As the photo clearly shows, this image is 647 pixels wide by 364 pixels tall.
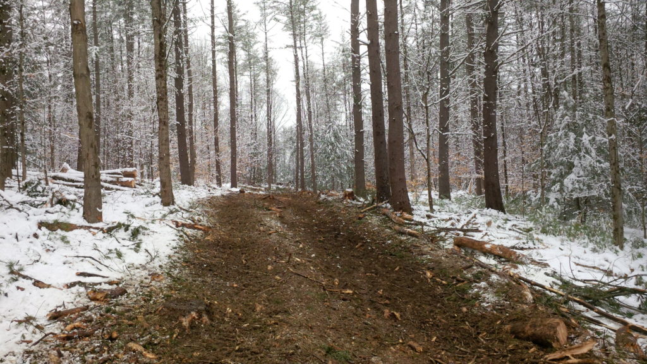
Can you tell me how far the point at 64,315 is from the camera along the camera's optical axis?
3.13 metres

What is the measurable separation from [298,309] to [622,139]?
17396 mm

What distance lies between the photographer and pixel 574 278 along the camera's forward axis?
442 centimetres

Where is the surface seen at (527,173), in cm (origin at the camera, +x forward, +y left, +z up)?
(2189, -1479, 62)

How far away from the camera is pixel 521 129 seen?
25891 millimetres

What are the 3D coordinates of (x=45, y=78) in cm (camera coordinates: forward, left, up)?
(1422, 1309, 490)

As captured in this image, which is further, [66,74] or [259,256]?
[66,74]

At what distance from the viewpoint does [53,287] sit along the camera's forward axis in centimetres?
352

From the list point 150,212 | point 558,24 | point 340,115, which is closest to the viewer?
point 150,212

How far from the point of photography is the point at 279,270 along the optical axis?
17.1 ft

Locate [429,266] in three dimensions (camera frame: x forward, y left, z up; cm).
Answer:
(526, -186, -148)

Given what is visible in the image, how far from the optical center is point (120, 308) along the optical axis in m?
3.51

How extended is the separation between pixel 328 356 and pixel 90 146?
576cm

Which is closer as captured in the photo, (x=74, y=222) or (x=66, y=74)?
(x=74, y=222)

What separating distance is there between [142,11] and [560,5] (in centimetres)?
2018

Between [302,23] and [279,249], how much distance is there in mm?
21053

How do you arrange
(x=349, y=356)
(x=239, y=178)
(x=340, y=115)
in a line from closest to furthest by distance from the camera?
(x=349, y=356) → (x=340, y=115) → (x=239, y=178)

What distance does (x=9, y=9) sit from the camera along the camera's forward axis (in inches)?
351

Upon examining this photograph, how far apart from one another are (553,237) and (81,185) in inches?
512

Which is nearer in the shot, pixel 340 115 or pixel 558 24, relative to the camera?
pixel 558 24

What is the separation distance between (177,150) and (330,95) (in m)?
15.3

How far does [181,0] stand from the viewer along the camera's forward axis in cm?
1327

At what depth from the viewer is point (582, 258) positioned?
5.28 metres
